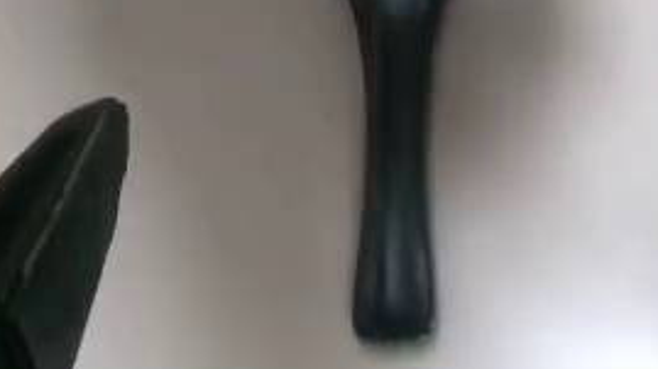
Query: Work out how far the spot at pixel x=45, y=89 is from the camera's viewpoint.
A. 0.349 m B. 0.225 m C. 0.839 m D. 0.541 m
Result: B
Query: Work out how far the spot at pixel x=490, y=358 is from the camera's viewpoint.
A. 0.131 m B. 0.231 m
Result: B
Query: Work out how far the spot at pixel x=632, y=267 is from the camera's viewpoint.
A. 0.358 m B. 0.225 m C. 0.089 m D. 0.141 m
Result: B
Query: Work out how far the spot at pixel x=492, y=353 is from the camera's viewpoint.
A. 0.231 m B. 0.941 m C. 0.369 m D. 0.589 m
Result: A
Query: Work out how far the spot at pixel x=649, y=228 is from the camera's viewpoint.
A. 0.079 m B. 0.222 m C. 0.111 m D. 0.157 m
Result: B
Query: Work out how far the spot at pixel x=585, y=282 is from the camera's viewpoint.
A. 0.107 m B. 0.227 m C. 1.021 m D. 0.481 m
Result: B
